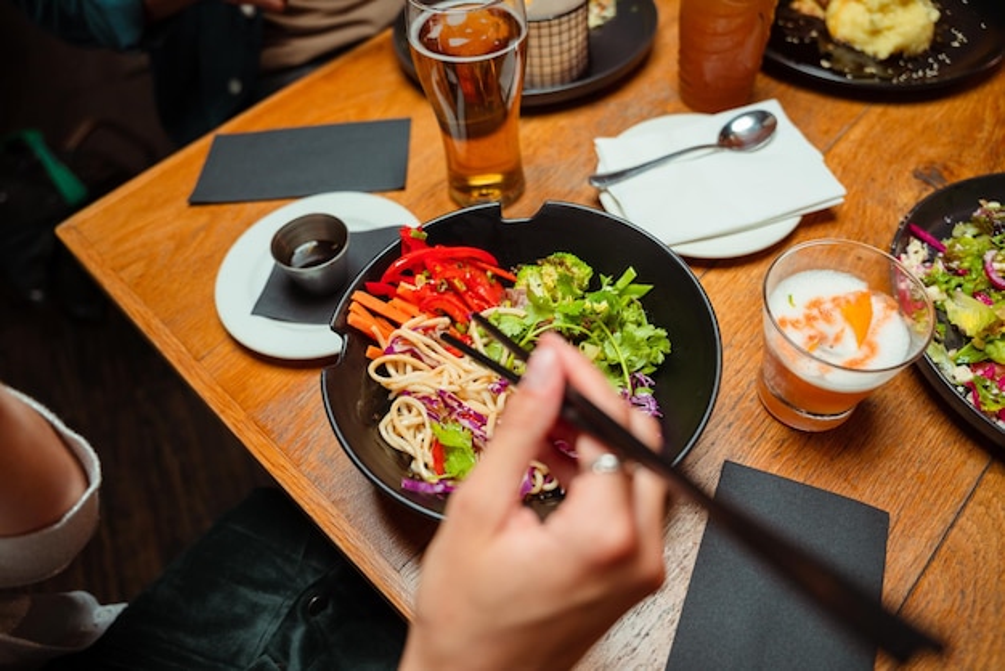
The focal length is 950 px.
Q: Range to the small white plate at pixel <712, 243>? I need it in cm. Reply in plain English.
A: Roughly 61.2cm from the viewpoint.
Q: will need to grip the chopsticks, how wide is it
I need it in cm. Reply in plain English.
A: About 0.8cm.
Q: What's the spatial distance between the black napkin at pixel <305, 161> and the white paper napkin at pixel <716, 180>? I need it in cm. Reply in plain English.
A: I get 30.1cm.
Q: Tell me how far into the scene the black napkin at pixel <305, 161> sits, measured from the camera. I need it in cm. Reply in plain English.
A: Its depth is about 70.8cm.
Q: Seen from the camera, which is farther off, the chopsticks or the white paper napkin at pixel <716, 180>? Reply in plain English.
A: The white paper napkin, I'd say.
